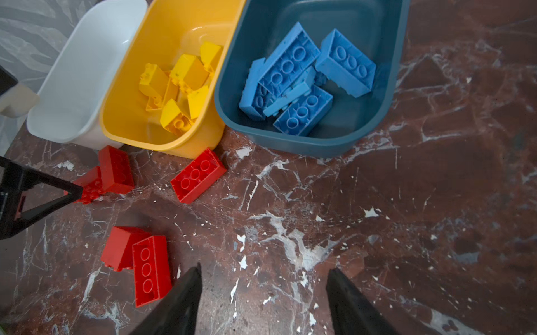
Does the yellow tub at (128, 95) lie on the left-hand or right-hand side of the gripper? left
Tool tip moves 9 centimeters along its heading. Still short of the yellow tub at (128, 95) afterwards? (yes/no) yes
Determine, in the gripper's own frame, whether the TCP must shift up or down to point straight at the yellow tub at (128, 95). up
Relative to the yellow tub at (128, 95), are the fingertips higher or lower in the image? lower
